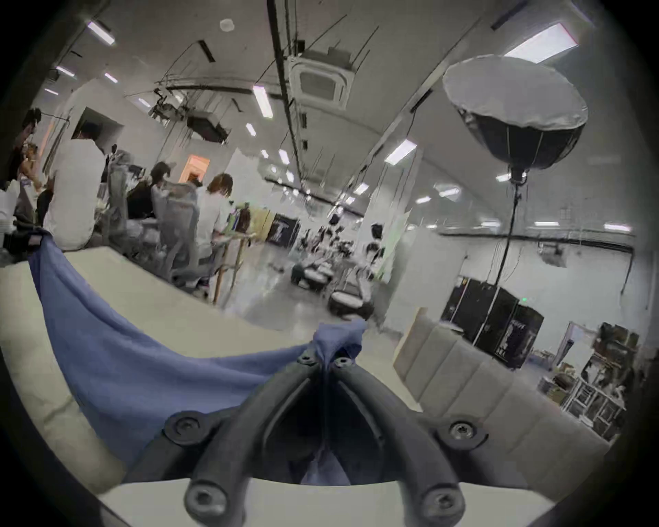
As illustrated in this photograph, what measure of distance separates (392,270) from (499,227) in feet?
18.424

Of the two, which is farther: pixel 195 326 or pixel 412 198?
pixel 412 198

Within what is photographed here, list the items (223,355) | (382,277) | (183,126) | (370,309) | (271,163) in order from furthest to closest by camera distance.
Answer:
1. (271,163)
2. (183,126)
3. (382,277)
4. (370,309)
5. (223,355)

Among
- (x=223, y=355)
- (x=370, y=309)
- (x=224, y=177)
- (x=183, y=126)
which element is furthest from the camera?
(x=183, y=126)

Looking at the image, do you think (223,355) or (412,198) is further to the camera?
(412,198)

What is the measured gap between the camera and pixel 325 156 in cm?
730.9

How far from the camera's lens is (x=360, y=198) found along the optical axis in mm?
7434

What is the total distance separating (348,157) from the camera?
23.009ft

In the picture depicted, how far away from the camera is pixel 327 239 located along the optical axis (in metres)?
3.667

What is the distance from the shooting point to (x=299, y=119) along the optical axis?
225.61 inches

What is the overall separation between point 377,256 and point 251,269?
7.816 ft

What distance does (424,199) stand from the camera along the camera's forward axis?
21.045 ft

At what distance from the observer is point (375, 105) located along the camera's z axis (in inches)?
161.71

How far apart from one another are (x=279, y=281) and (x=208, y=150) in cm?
587.5

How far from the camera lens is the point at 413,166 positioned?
217.37 inches

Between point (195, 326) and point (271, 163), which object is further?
point (271, 163)

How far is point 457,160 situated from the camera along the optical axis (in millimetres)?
4805

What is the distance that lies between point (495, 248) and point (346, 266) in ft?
18.519

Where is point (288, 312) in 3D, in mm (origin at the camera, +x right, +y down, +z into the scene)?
(-535, 632, 2468)

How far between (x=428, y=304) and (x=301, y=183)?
6.946m

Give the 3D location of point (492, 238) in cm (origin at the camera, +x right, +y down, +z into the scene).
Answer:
(593.6, -90.1, 545.3)

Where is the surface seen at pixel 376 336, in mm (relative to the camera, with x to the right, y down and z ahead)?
(674, 1054, 2657)

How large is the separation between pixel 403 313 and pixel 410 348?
7.274 ft
